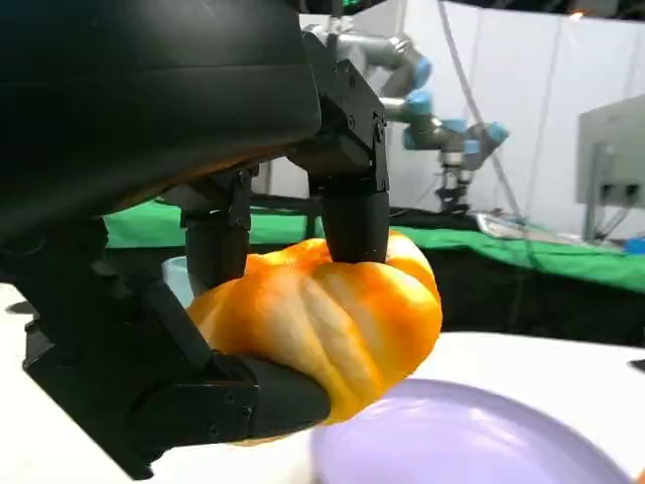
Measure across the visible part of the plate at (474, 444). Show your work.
Physical span ≈ 18.7 cm
Edge pixels: (313, 431), (575, 431)
Span in pixels = 575 - 313 = 262 px
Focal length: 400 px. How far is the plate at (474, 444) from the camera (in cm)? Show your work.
Distance from the camera = focal length · physical span / span in pixels = 400 · 18.7 / 262 = 28.5 cm
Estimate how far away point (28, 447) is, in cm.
25.7
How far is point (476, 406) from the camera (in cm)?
32.6
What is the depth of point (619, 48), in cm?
187.5
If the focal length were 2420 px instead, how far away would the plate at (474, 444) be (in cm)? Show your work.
Distance from the camera = focal length · physical span / span in pixels = 2420 · 18.7 / 262 = 172.7 cm
